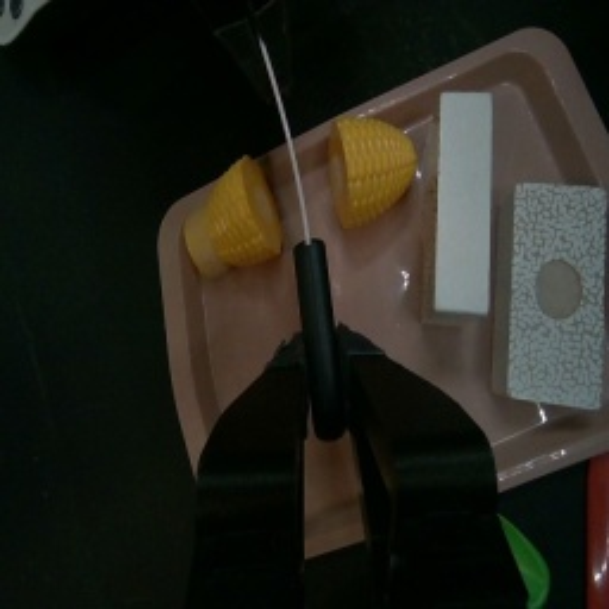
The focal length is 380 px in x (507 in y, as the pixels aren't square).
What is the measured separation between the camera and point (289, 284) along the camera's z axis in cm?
19.4

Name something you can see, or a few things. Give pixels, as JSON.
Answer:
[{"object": "paring knife", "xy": [305, 286]}, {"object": "pink tray", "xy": [205, 334]}]

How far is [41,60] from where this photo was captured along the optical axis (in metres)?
0.241

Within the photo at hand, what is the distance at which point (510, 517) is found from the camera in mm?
172

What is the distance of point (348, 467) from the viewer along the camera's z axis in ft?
0.597

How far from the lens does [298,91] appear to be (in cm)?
20.6

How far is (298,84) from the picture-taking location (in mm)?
207
